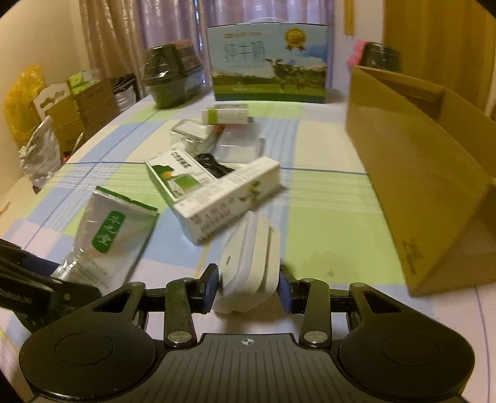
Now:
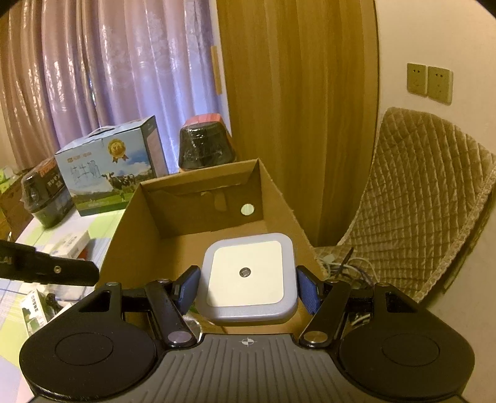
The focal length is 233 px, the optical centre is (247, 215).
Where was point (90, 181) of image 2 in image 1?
[248, 63]
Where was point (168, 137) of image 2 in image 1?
hidden
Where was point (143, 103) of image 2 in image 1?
hidden
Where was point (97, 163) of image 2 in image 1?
[265, 45]
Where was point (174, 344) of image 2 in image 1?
on the gripper
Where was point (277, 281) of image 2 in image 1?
out of view
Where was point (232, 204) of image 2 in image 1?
hidden
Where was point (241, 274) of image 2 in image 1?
out of view
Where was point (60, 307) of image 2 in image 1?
[226, 169]
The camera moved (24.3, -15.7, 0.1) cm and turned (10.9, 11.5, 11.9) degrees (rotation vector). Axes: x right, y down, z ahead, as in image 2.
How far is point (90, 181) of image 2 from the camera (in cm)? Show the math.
In image 1: (248, 63)
Lens distortion: too large to triangulate
Estimated depth: about 49.1 cm
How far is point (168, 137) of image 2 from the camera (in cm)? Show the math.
In image 1: hidden, so can't triangulate
Estimated depth: about 136.4 cm
